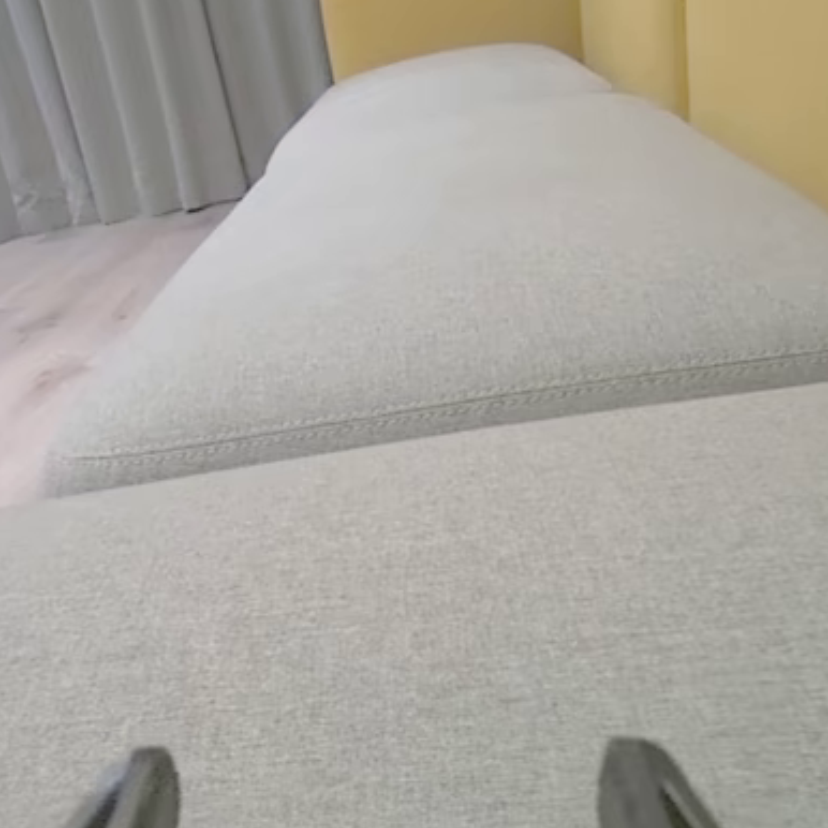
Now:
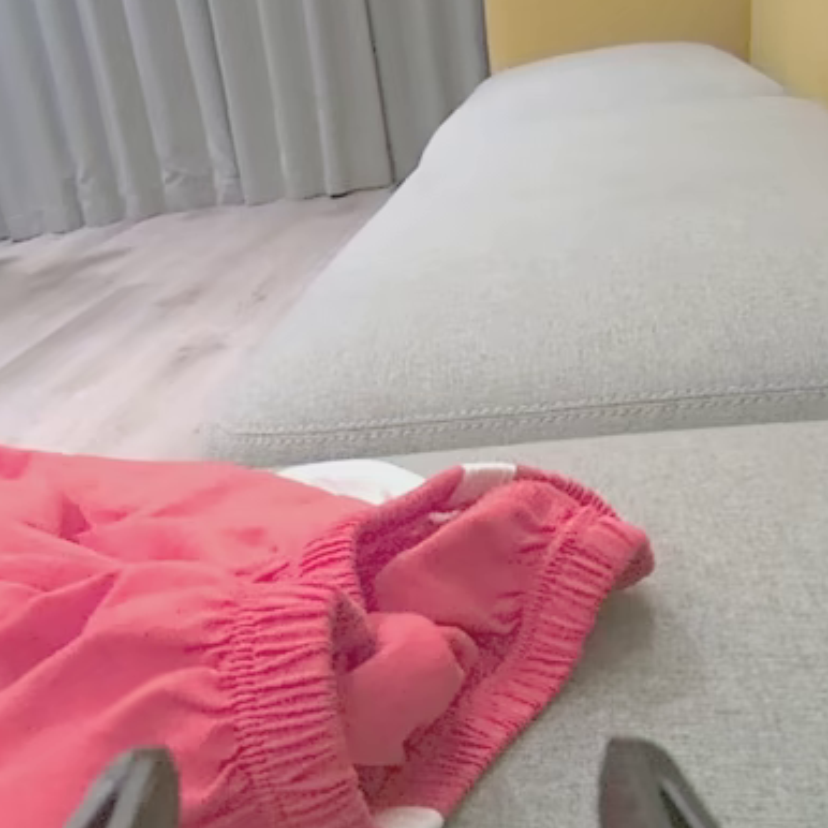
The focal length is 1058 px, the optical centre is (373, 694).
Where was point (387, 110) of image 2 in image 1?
[237, 123]
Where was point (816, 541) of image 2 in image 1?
[604, 527]
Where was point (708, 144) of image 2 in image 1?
[534, 144]
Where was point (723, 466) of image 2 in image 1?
[526, 460]
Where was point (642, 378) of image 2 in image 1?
[468, 377]
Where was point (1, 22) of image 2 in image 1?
out of view
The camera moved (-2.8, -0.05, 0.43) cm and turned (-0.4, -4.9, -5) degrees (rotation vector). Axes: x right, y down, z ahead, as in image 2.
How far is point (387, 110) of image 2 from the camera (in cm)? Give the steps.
Match in image 1: (237, 123)
Lens distortion: small
Corrected for the turn = (237, 123) rotated by (0.4, 4.9, 5) degrees = (378, 111)
Parallax in x = 378 - 387 = -9 px, too small to triangulate
Depth by eye ≈ 343.0 cm
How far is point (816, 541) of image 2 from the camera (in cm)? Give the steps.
Match in image 1: (604, 527)
Lens distortion: small
Corrected for the turn = (604, 527) rotated by (0.4, 4.9, 5) degrees = (716, 541)
Parallax in x = 716 - 816 = -100 px
Pixels from centre = 716 - 373 = 343 px
Depth = (focal length × move right - pixels from centre × move ahead) / parallax = (1058 × (-2.8) - 343 × 0.43) / (-100) = (-2962.4 - 147.49) / (-100) = -3109.89 / (-100) = 31.1 cm
